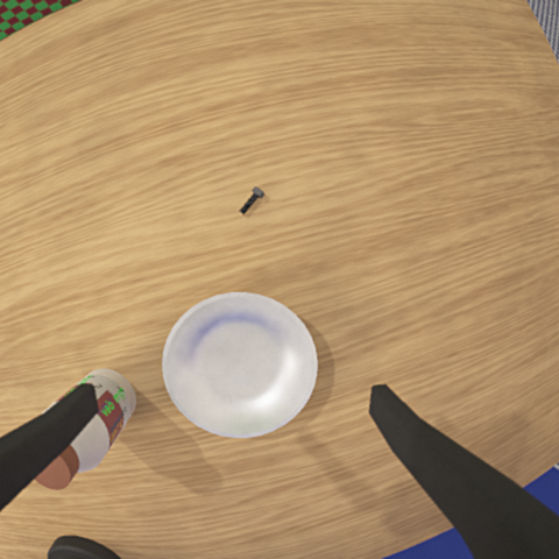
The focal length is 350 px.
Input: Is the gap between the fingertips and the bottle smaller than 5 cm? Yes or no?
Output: No.
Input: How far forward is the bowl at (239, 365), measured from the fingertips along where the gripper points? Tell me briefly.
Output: 12.7 cm more.
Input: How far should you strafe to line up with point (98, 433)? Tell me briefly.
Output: Something like 8.1 cm to the left.
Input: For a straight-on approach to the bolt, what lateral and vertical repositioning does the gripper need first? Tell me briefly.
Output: 0.6 cm to the right and 7.9 cm up, roughly.
